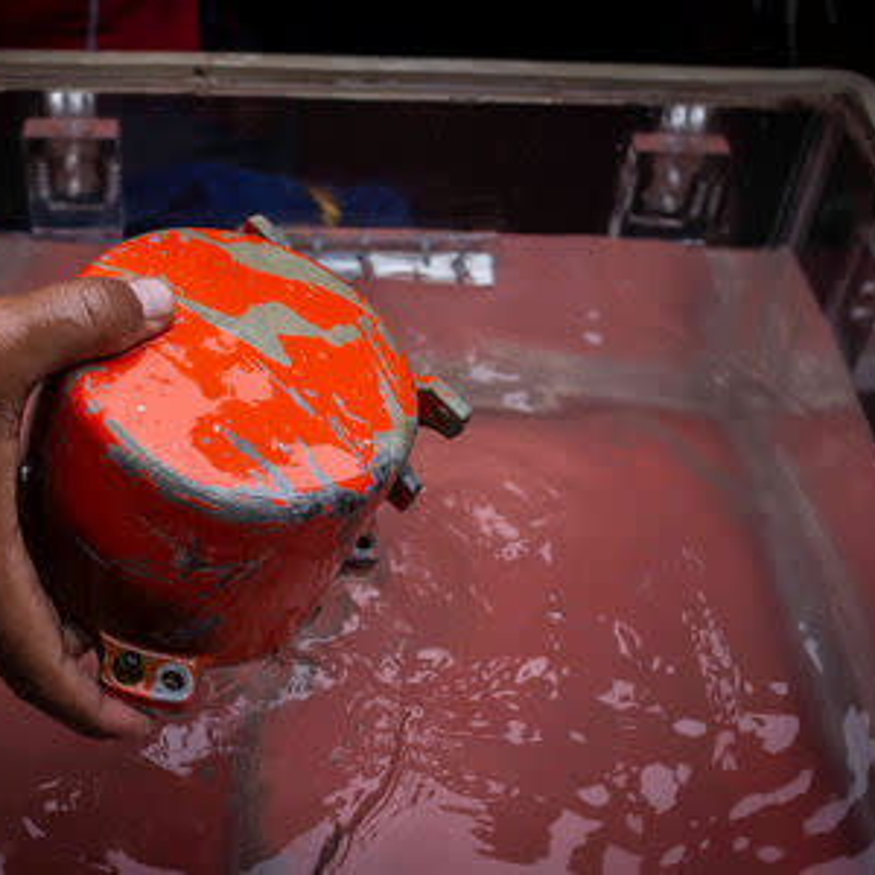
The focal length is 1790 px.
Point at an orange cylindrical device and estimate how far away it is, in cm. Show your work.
Position in the image: (220, 459)
Edges: (103, 681), (325, 272)
Apparent size = √((325 − 103)² + (681 − 272)²) = 465 px
Physical size ≈ 15.3 cm
Depth = focal length × physical size / apparent size = 1790 × 15.3 / 465 = 58.9 cm
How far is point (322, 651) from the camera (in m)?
0.748
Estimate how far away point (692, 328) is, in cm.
90.3
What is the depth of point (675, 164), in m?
0.867
